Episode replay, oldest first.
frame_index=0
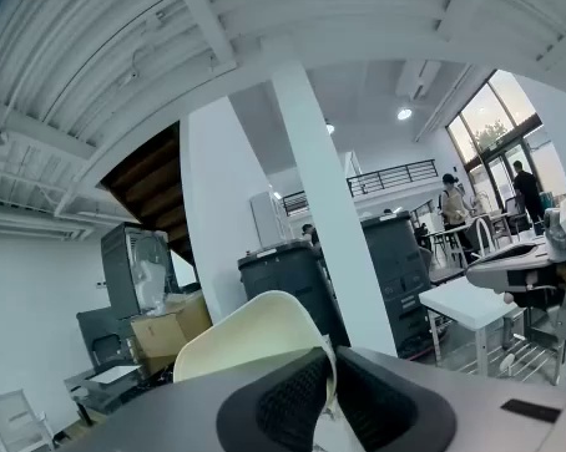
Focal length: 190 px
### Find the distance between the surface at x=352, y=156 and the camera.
Approx. 6.14 m.

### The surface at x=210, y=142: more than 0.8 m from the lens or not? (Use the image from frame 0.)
Yes.

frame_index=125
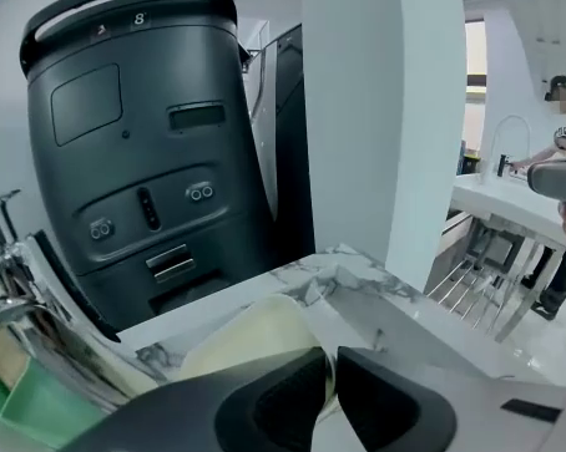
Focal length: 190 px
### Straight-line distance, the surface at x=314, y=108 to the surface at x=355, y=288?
Approx. 0.35 m.

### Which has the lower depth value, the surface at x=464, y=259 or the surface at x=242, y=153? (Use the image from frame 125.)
The surface at x=242, y=153.

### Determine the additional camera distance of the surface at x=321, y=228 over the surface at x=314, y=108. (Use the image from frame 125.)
Approx. 0.09 m.

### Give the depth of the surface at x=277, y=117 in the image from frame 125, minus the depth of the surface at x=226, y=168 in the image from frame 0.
-1.51 m.

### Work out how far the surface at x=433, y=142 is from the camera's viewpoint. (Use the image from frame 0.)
Approx. 5.10 m.

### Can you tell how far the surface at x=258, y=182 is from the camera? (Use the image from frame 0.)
Approx. 3.47 m.

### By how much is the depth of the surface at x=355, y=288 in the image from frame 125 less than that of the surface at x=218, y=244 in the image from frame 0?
1.36 m.

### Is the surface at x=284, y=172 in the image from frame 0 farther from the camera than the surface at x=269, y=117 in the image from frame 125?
Yes.

